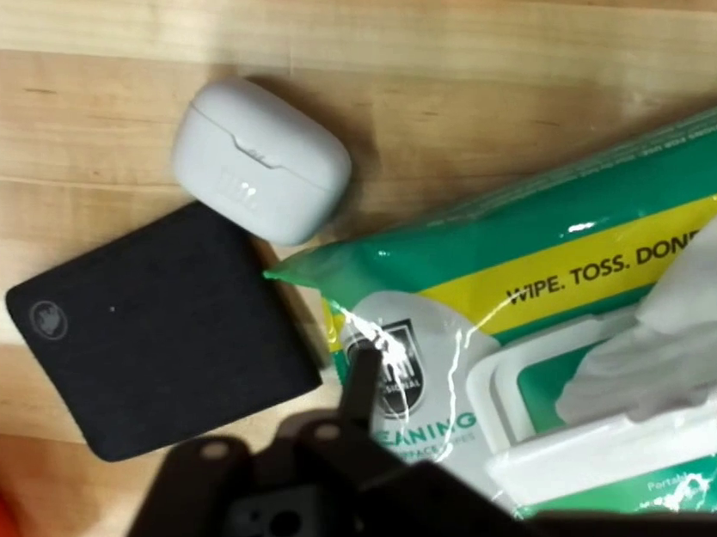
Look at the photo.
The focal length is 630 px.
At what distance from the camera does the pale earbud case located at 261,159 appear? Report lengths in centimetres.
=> 22.4 centimetres.
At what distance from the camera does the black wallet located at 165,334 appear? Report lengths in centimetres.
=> 26.7 centimetres.
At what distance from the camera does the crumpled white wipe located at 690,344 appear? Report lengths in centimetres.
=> 18.3 centimetres.
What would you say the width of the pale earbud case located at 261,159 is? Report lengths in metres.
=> 0.061 metres.
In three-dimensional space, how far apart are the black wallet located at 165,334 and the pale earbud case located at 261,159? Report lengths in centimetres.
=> 9.4 centimetres.
